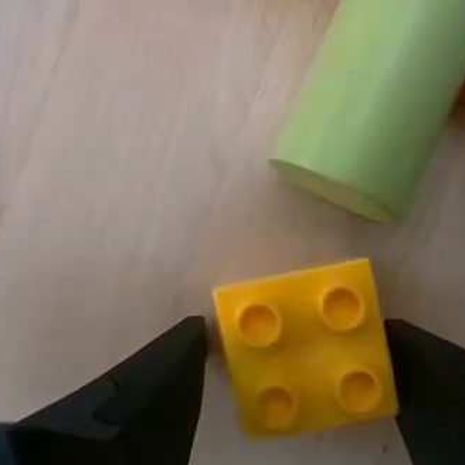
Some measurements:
Wider than 2 inches? I mean the small yellow brick. (yes/no)
No

Can you tell how far the small yellow brick is from the camera? Reply in plain English.
Estimated at 3.5 inches.

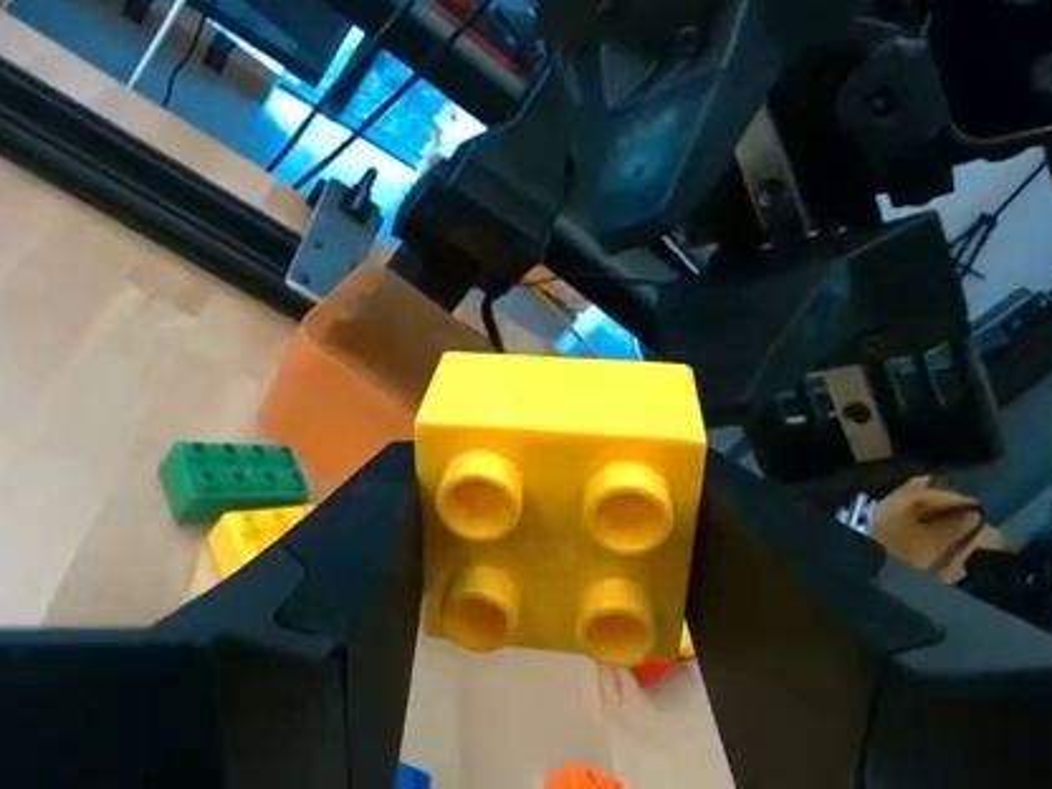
Can you tell how far the smooth green plastic block located at (x=221, y=476) is from the camera? Reply in plain English.
Estimated at 14.9 inches.

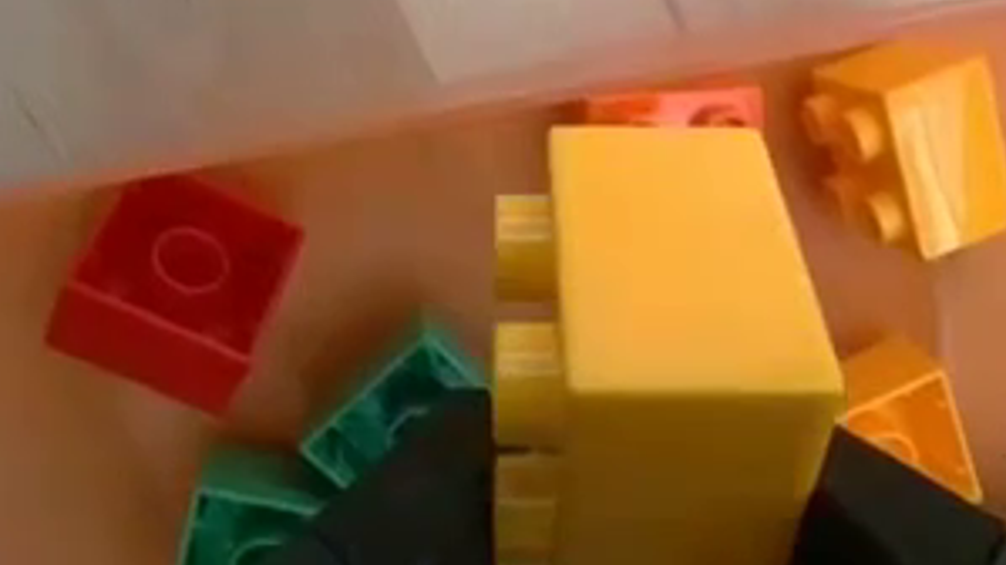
Can you tell how far the yellow brick located at (x=903, y=116) is from the camera? Reply in plain English.
Estimated at 7.3 inches.

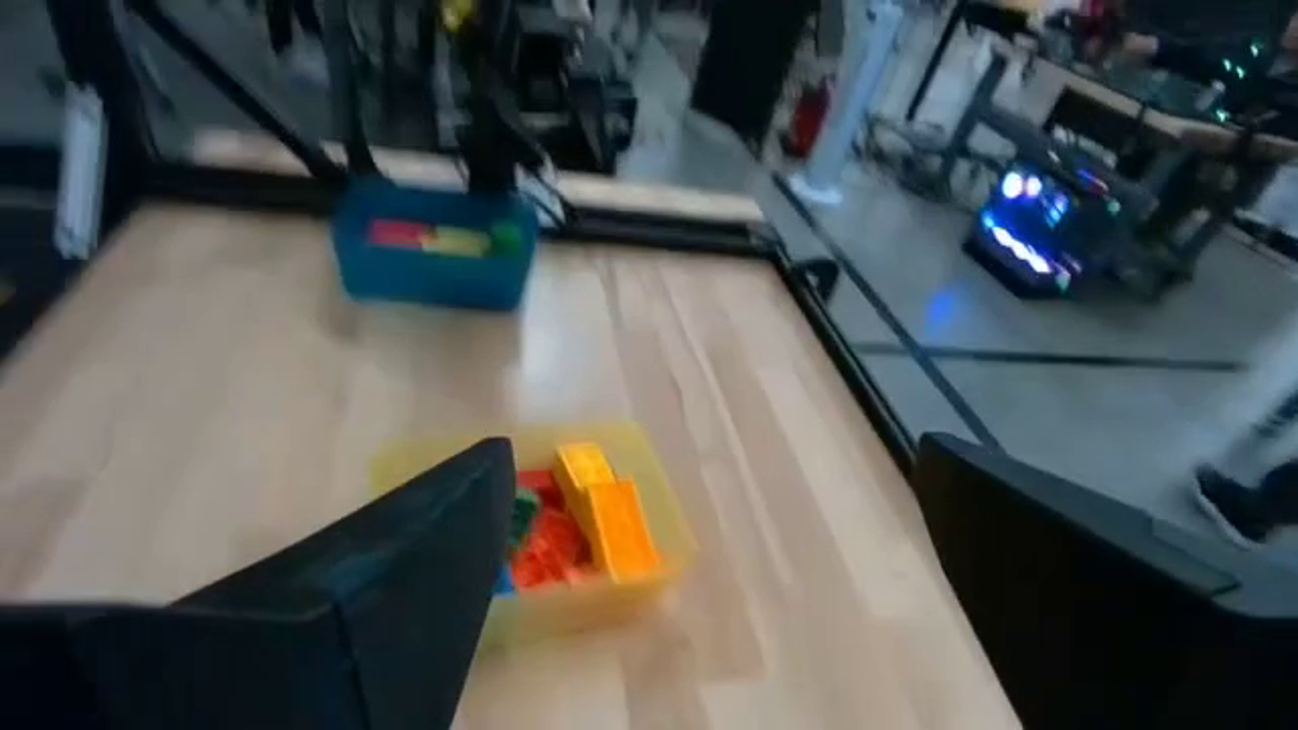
Can you tell how far the translucent blue bin is from the camera? Reply in plain English.
Estimated at 24.5 inches.

